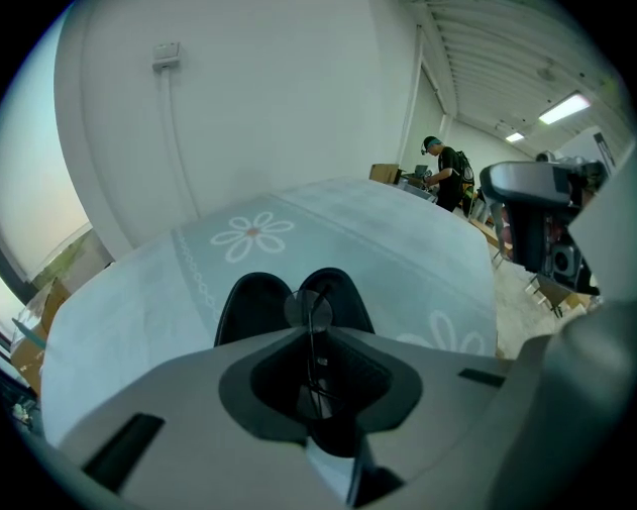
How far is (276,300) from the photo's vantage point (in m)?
0.153

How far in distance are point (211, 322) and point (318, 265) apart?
0.158 meters

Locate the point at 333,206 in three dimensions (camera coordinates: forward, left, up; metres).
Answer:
(0.370, -0.038, 0.122)

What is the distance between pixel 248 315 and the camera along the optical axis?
0.418 feet

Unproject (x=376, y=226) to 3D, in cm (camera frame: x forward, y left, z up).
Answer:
(31.3, -12.4, 6.1)

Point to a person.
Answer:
(441, 174)

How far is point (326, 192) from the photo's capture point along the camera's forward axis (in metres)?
0.441

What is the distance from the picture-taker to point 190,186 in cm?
41.4

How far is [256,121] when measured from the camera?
1.440 feet

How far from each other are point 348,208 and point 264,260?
0.246 meters

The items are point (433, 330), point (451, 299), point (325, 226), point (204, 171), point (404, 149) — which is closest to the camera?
point (433, 330)

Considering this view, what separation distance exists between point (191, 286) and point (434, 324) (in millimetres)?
328

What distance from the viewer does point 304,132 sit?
0.593m

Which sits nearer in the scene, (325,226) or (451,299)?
(451,299)

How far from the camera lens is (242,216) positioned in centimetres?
31.5

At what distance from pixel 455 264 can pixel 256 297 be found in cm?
34.5

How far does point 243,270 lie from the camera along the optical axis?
20.6cm

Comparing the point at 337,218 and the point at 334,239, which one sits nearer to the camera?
the point at 334,239
